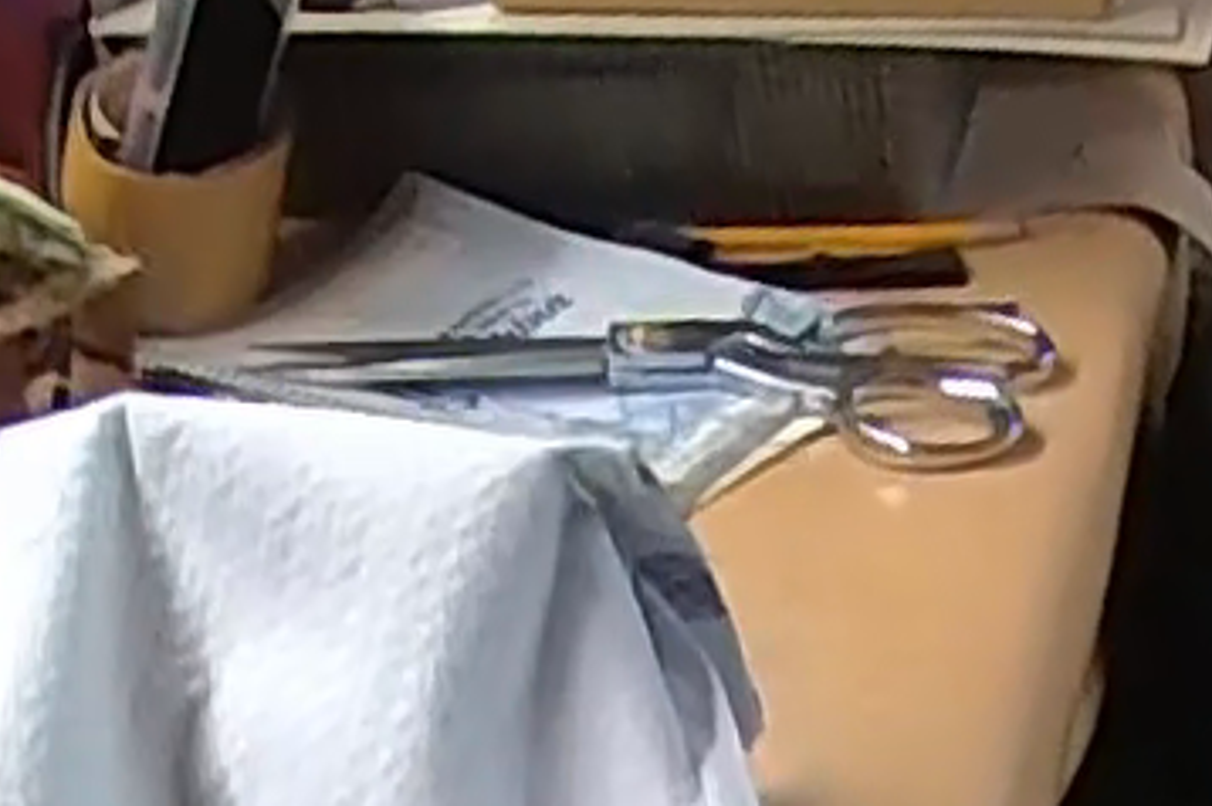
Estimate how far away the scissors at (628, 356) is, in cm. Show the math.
Edge pixels: (229, 356), (1049, 374)
Actual size across the view ≈ 25.8 cm
Apparent size = √((1049 - 229)² + (374 - 356)²) = 820 px
Focal length ≈ 2040 px
Depth = focal length · actual size / apparent size = 2040 · 25.8 / 820 = 64.2 cm
